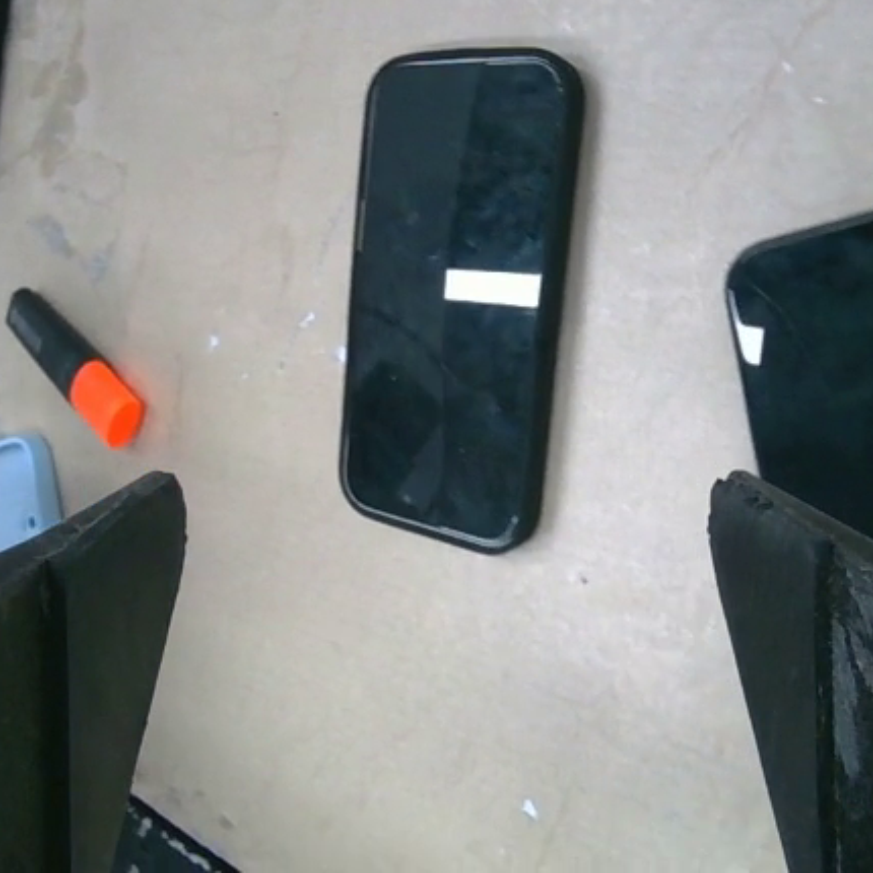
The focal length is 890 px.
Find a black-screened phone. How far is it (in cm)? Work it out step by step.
Position in the image: (474, 122)
Opposite edges: (430, 533), (481, 50)
Size in pixels = √((481 - 430)² + (533 - 50)²) = 486 px
Real size ≈ 14.9 cm
Depth = focal length × real size / size in pixels = 890 × 14.9 / 486 = 27.3 cm
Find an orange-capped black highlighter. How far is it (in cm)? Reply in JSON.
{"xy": [55, 344], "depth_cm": 40.0}
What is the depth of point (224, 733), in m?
0.373
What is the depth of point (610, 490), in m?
0.259
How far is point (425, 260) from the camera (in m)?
0.278
